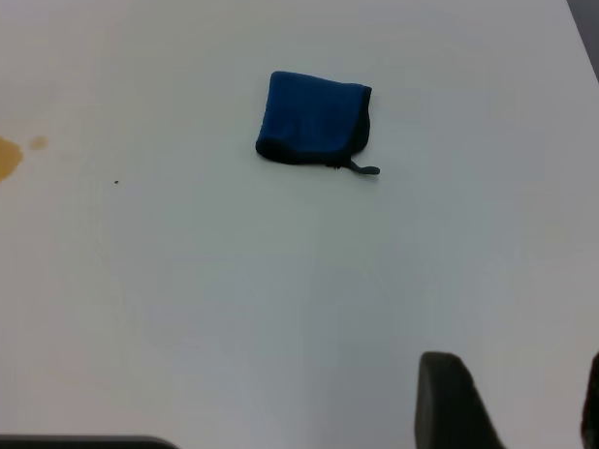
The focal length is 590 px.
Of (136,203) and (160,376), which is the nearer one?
(160,376)

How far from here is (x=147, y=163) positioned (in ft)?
1.935

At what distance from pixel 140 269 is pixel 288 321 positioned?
0.462 ft

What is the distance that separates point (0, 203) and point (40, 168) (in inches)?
1.99

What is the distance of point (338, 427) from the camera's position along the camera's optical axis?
45.3 cm

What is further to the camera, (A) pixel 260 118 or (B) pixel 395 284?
(A) pixel 260 118

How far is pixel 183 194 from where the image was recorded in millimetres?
570

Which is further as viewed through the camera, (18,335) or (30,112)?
(30,112)

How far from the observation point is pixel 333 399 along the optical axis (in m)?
0.465

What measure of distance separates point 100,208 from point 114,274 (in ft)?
0.245

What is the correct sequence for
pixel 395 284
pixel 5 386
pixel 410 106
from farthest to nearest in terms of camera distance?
pixel 410 106 > pixel 395 284 > pixel 5 386

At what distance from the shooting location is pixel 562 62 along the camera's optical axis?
0.690m

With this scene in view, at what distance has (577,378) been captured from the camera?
1.580 feet

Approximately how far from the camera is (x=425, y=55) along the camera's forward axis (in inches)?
27.18

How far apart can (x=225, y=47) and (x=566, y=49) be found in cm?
39.8

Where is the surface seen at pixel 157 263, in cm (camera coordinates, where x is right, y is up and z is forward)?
(-12.7, -3.5, 52.7)

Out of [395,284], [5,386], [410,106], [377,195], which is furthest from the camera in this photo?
[410,106]

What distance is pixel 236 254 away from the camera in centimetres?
53.5

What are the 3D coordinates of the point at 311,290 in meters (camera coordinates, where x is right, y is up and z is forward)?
(0.011, -0.059, 0.517)

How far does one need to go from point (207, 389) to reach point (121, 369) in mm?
72

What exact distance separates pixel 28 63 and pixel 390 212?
0.434 m

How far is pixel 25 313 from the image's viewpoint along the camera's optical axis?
0.497 m

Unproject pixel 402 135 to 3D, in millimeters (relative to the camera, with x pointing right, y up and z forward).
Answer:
(108, 93, 621)
